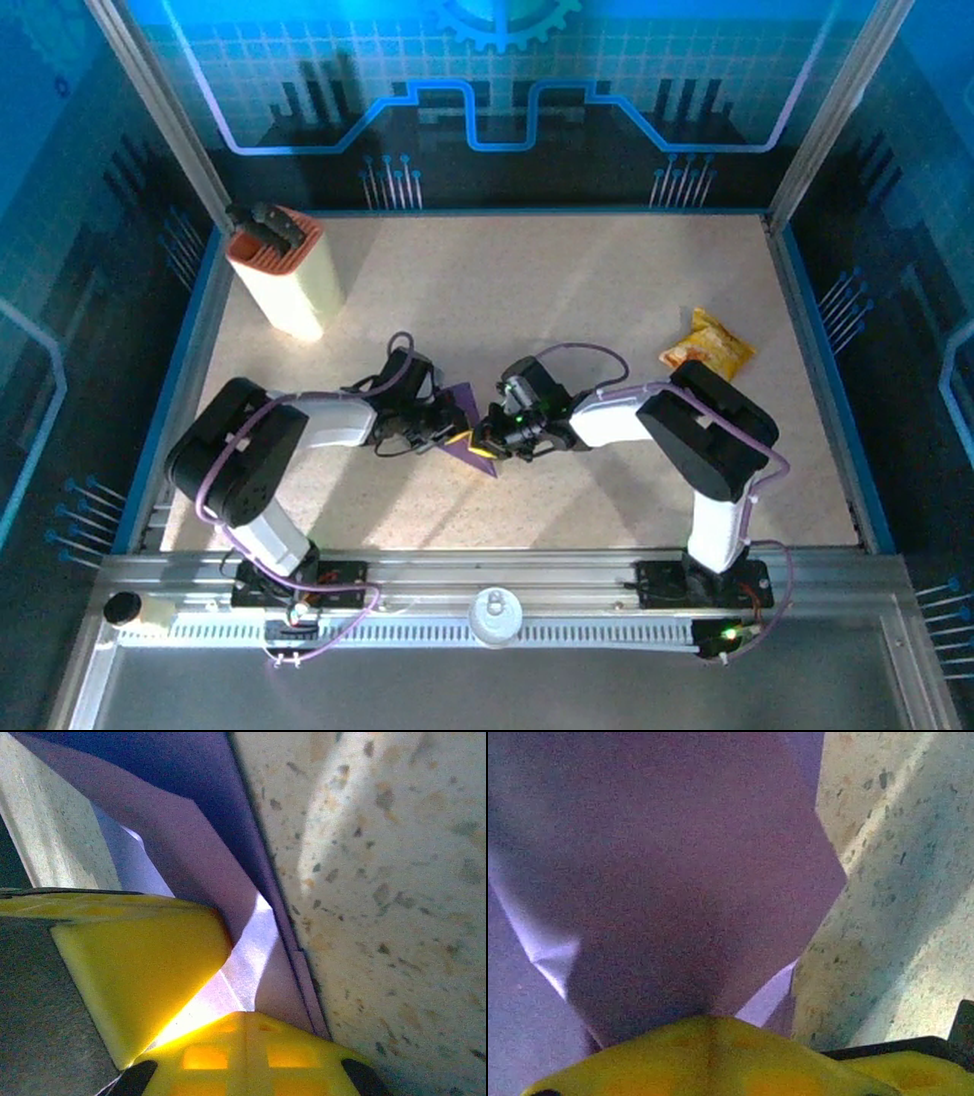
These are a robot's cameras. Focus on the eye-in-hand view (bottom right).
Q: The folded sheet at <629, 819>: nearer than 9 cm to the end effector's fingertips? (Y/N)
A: Y
